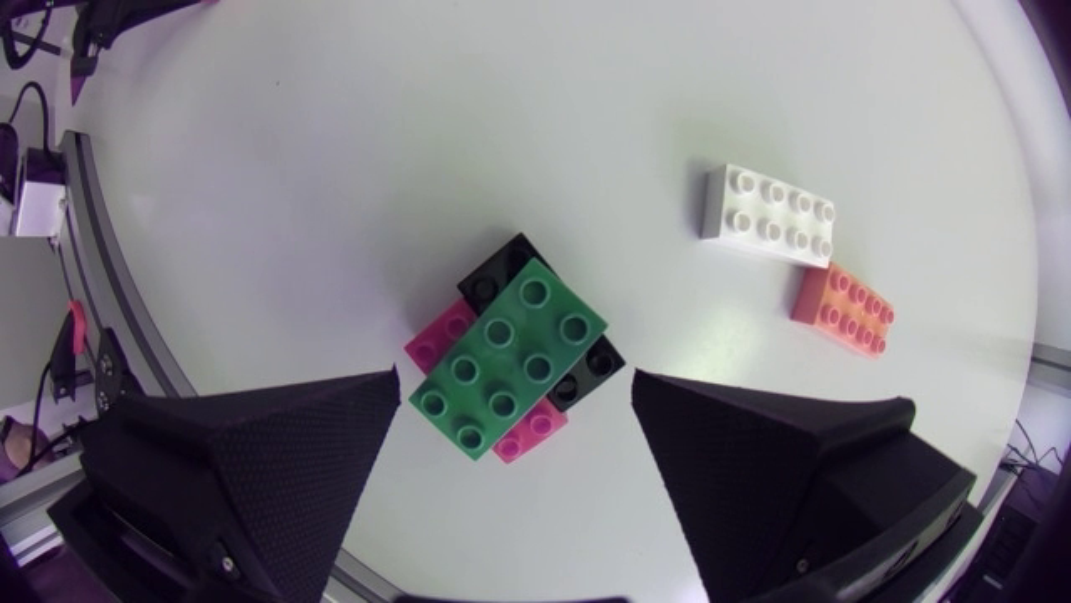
The true width of the green brick at x=538, y=329 is 3.0cm.
The camera is separated from the small pink brick at x=544, y=419 by 13.7cm.
